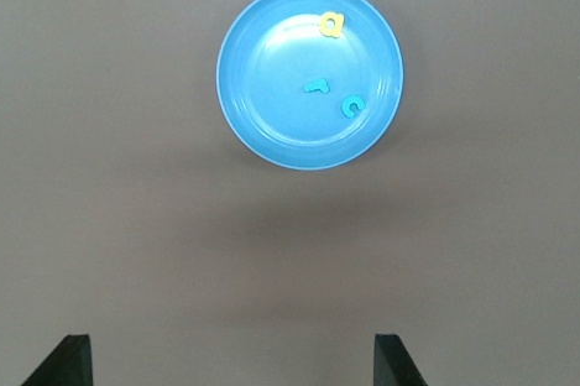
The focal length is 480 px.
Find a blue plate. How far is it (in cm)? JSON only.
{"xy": [273, 98], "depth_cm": 53.6}
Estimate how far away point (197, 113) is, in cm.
55.3
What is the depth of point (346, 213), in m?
0.566
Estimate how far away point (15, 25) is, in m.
0.548
